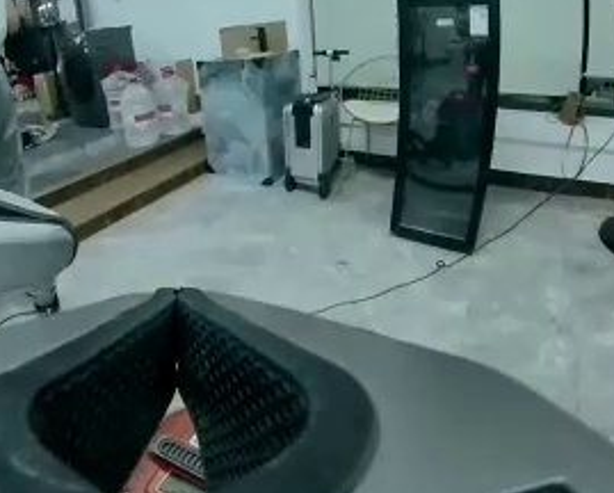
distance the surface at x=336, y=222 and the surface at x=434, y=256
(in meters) 0.516 m
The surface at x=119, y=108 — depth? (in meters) 2.198 m
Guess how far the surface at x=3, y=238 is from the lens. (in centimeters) 10.1 cm
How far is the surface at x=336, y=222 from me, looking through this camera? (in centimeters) 192.2 cm
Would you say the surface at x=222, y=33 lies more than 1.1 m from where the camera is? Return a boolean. True
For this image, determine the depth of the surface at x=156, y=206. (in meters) 1.995 m
